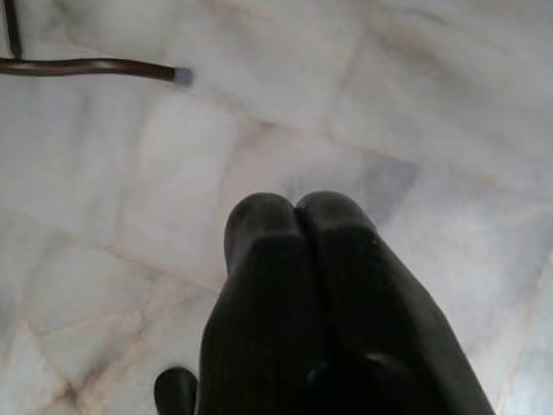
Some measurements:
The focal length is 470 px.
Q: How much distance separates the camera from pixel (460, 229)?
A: 622 mm
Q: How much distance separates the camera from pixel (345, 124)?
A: 665 mm
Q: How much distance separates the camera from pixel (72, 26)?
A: 801 mm
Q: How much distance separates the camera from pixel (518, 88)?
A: 638 mm
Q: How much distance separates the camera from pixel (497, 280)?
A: 608 mm
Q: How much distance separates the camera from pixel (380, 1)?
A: 689 mm
